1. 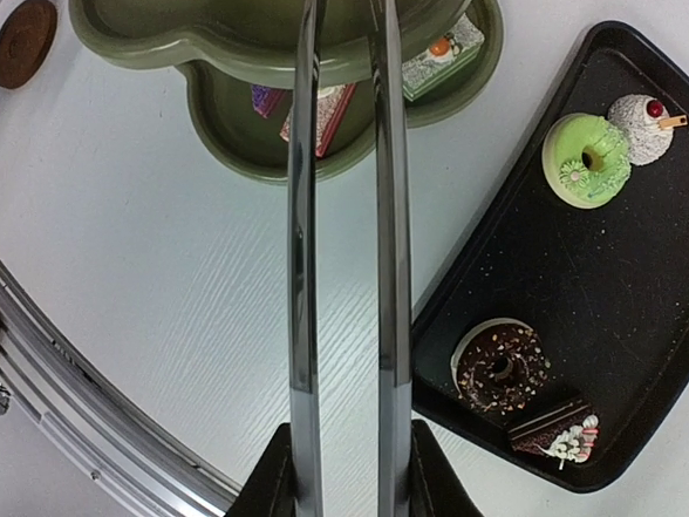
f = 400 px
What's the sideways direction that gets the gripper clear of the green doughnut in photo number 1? left
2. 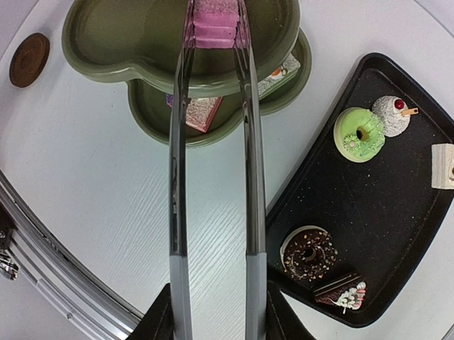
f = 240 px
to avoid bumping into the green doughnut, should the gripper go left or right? left
